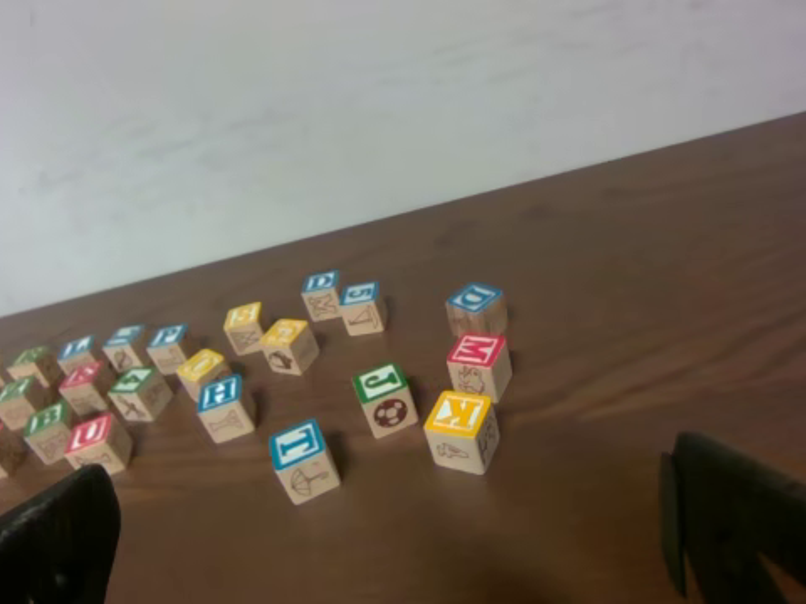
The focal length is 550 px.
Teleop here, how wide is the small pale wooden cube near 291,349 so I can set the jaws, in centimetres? It's about 4.2 centimetres across.
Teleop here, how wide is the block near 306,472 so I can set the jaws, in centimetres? It's about 3.1 centimetres across.
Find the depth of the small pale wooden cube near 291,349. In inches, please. Maybe 15.9 inches.
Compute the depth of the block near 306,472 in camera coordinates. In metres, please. 0.304 metres or so.
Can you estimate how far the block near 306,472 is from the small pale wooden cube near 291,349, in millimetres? It comes to 119 millimetres.
